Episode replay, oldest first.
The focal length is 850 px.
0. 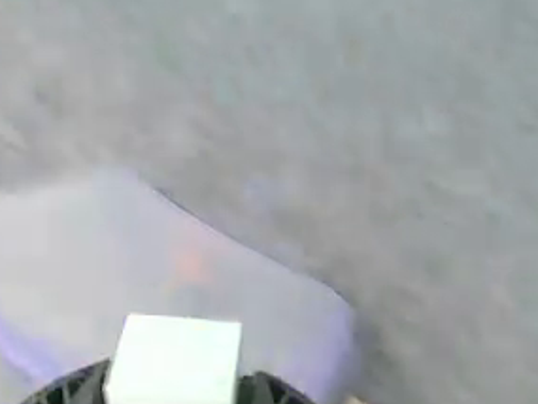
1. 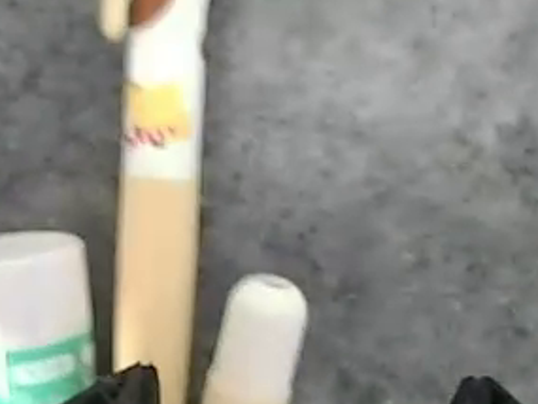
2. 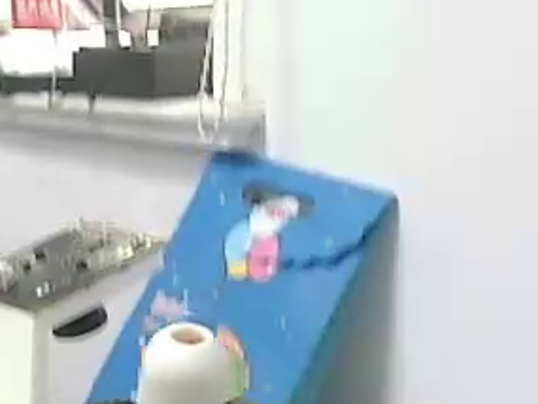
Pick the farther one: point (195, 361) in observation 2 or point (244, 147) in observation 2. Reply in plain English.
Point (244, 147) in observation 2 sits farther back.
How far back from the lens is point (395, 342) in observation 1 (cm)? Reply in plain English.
13.3cm or so.
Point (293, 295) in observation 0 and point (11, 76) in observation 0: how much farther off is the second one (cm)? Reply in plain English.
Something like 7.7cm.
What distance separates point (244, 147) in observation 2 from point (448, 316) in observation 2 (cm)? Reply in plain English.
Around 25.6cm, point to point.
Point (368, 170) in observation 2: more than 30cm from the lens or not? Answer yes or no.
yes
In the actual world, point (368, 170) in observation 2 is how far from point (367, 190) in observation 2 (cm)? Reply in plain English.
approx 1.7cm
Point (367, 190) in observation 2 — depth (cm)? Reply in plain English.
Roughly 66.2cm.
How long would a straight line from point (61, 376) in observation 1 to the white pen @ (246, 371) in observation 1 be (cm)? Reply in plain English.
2.7cm
